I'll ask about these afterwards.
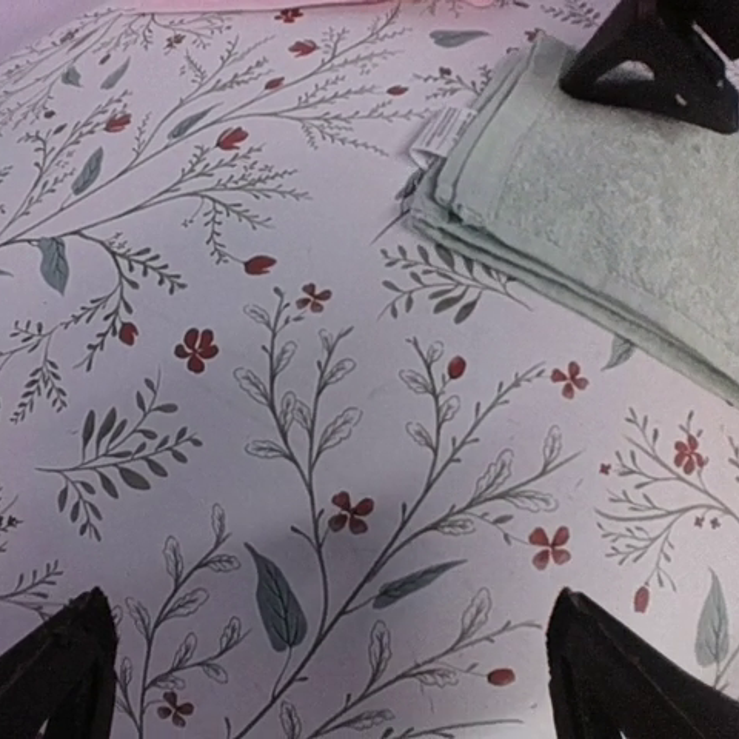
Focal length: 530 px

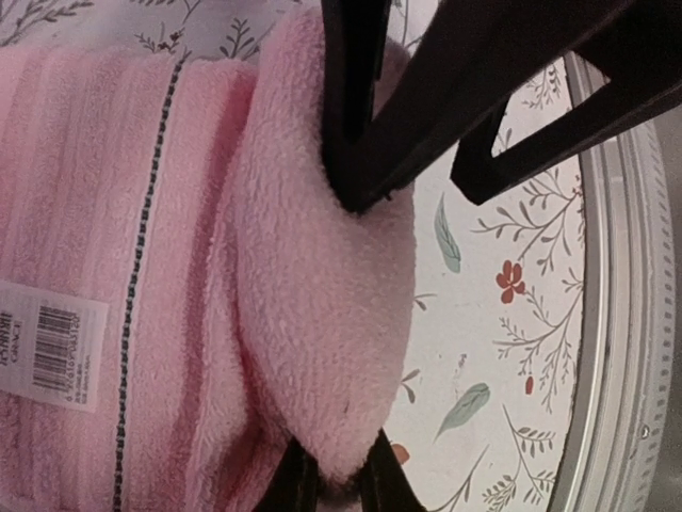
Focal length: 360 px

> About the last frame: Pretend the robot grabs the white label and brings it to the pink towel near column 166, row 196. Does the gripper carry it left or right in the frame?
right
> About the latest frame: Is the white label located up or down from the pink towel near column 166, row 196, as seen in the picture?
down
